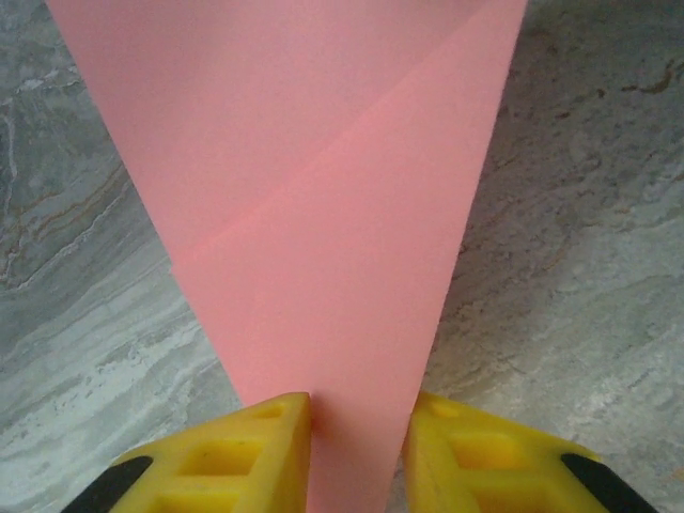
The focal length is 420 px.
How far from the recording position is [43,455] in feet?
0.42

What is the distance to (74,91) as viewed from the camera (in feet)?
0.43

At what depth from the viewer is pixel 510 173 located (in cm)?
10.2

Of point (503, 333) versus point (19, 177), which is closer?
point (503, 333)

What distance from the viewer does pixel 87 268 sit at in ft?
0.42

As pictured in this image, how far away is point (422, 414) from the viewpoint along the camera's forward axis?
78mm

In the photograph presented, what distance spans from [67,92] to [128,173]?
1.45 inches

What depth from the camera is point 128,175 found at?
0.411ft

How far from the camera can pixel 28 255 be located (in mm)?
132

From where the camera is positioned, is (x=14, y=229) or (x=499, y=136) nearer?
(x=499, y=136)

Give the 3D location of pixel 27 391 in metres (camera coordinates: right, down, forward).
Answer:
(-0.101, 0.043, 0.131)

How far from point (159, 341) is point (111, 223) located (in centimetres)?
3.9

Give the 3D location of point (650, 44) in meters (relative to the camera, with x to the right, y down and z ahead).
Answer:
(0.070, -0.049, 0.096)

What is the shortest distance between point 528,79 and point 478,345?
6.6 cm

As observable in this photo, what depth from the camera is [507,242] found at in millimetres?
102

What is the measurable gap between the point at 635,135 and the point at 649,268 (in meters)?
0.03

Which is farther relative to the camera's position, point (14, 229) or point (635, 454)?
point (14, 229)

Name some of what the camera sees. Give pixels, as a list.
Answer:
- paper (321, 214)
